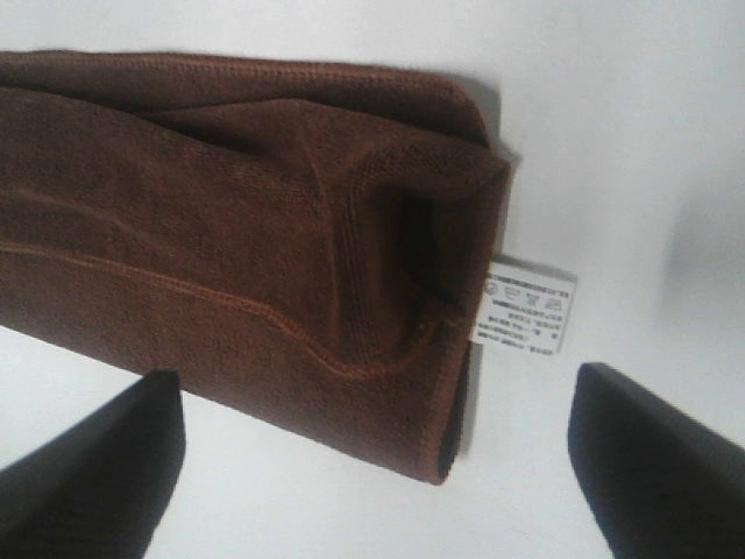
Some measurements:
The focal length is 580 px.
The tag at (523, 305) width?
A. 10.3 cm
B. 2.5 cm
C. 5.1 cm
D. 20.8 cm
B
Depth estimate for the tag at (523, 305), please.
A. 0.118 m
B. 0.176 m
B
